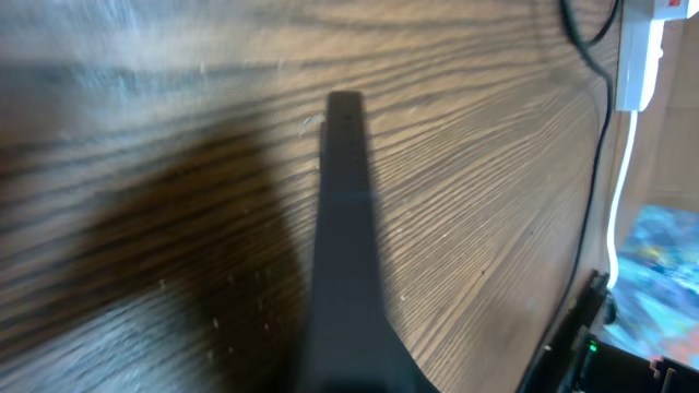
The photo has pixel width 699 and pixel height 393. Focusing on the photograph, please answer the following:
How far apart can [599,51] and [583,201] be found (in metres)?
0.156

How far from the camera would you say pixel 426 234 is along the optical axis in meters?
0.183

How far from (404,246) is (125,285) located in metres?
0.117

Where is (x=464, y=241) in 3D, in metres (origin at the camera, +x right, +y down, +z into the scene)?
(0.069, 0.027, 0.214)

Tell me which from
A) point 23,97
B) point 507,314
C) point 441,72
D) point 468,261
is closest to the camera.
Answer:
point 23,97

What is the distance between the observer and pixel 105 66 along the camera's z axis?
0.259 feet

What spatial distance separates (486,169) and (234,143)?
16.1 centimetres

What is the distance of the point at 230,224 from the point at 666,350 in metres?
1.186

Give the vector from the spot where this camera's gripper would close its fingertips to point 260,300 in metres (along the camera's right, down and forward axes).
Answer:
(-0.030, 0.001, 0.025)

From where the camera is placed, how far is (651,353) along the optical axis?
2.963 feet

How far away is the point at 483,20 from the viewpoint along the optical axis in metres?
0.179

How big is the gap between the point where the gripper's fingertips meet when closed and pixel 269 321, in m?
0.041

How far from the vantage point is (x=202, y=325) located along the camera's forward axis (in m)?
0.107

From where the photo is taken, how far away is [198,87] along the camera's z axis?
0.094m

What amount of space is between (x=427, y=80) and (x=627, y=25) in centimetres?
33.1

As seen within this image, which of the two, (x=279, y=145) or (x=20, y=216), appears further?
(x=279, y=145)

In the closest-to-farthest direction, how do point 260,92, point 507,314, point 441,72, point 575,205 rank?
point 260,92
point 441,72
point 507,314
point 575,205

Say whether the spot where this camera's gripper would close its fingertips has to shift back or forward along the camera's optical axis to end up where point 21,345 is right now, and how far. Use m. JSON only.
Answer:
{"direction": "back", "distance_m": 0.017}

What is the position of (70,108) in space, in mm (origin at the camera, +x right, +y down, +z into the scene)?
(-61, -19, 76)

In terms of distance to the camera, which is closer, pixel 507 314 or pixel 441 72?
pixel 441 72

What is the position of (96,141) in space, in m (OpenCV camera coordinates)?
(-0.058, -0.013, 0.081)

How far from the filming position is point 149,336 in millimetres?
84

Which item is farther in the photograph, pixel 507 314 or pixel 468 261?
pixel 507 314

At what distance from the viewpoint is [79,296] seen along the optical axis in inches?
3.31

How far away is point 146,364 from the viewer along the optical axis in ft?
0.274

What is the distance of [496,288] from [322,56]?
220 mm

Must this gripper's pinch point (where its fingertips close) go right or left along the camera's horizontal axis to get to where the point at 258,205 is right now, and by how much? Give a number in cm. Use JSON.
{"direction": "left", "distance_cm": 2.8}
